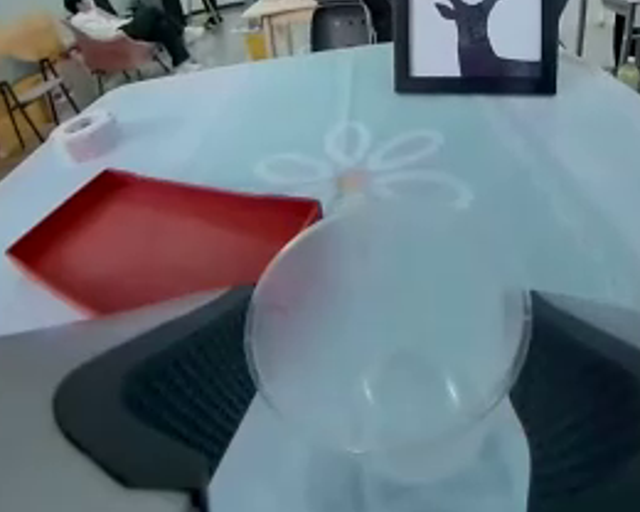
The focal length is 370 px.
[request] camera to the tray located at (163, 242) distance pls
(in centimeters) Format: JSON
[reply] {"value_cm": 23.4}
